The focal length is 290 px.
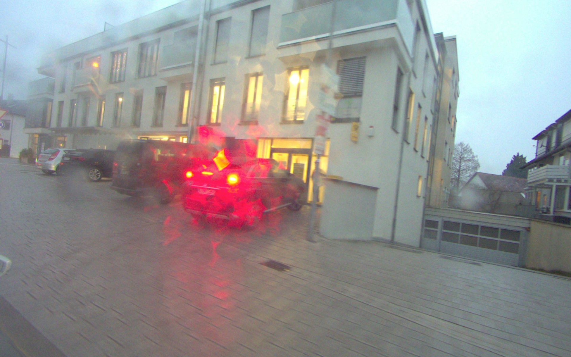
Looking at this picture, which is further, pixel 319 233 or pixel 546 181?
pixel 546 181

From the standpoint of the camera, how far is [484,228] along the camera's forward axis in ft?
71.9

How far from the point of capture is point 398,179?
517 inches

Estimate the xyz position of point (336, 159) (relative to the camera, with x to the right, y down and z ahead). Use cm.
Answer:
(198, -103, 1167)

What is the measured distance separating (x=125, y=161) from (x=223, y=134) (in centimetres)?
658

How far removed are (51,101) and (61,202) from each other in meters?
25.9

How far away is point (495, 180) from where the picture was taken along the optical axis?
61182mm

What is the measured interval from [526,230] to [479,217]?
246 centimetres

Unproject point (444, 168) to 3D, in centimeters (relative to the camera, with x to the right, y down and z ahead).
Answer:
(1342, -149, 2496)

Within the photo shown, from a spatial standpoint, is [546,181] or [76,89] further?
[76,89]

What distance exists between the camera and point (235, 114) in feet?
48.4

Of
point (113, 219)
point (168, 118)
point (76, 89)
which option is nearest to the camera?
point (113, 219)

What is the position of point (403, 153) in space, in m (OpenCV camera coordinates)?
(5.24, -1.42, 13.22)

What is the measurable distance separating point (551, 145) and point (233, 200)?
105 feet

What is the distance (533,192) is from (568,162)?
10.3m

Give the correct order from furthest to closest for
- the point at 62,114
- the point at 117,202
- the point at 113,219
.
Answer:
the point at 62,114, the point at 117,202, the point at 113,219

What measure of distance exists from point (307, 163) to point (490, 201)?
18603 mm

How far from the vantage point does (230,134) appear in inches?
583

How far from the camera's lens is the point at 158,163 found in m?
9.10

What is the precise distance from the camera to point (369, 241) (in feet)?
32.9

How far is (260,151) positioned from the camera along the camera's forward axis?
598 inches

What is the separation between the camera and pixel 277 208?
26.4 ft

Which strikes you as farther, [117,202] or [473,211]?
[473,211]
